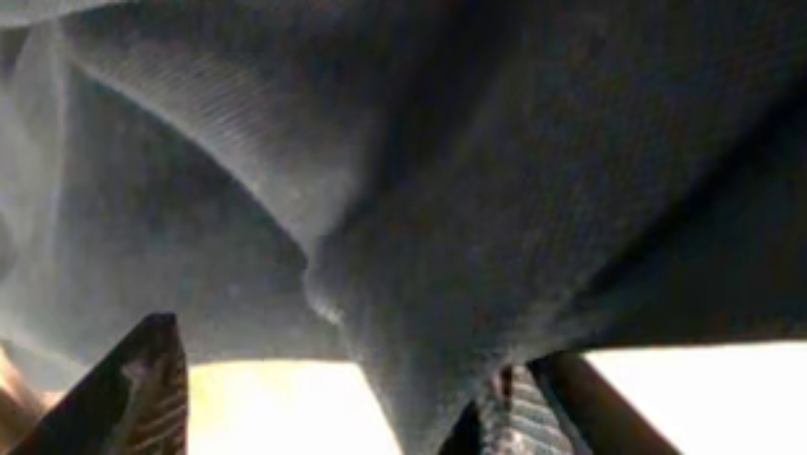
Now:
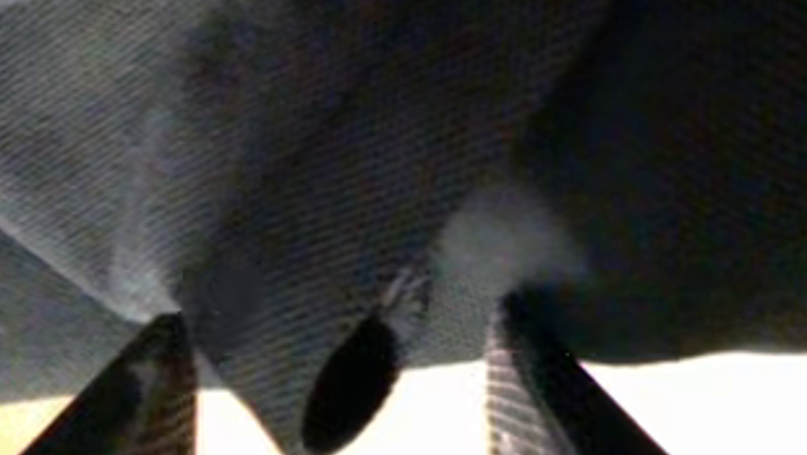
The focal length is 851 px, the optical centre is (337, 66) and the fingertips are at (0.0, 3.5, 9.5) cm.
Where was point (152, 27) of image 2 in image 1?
out of view
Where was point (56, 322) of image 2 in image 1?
[281, 289]
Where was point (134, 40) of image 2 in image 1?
[392, 9]
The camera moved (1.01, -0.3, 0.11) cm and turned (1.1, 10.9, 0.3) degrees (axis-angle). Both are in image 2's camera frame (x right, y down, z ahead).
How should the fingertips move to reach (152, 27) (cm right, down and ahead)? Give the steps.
Match in image 1: out of view, so can't triangulate
Depth ≈ 9.0 cm
Right of the camera = (x - centre x) * depth / focal length = (152 - 337) * 9.0 / 851 = -2.0 cm
Down from the camera = (y - centre y) * depth / focal length = (27 - 66) * 9.0 / 851 = -0.4 cm
From the fingertips = (right, down, depth) - fingertips = (-2.0, -0.4, 9.0) - (0.0, 3.5, 9.5) = (-2.0, -3.9, -0.5) cm
Would the fingertips close on that exact spot? no
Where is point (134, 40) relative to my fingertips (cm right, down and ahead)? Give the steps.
Match in image 1: (392, 9)
Lens distortion: small
Without the rotation = (392, 9) rotated by (-1.1, -10.9, -0.3) degrees = (229, 25)
Shift in x = 229 - 134 = 95 px
Pixels from centre = 229 - 337 = -108 px
Depth = (focal length * move right - pixels from centre * move ahead) / shift = (851 * 1.01 - (-108) * 0.11) / 95 = (859.51 - (-11.88)) / 95 = 871.39 / 95 = 9.2 cm
Right of the camera = (x - centre x) * depth / focal length = (134 - 337) * 9.2 / 851 = -2.2 cm
Down from the camera = (y - centre y) * depth / focal length = (40 - 66) * 9.2 / 851 = -0.3 cm
From the fingertips = (right, down, depth) - fingertips = (-2.2, -0.3, 9.2) - (0.0, 3.5, 9.5) = (-2.2, -3.8, -0.3) cm
Would the fingertips close on that exact spot? no
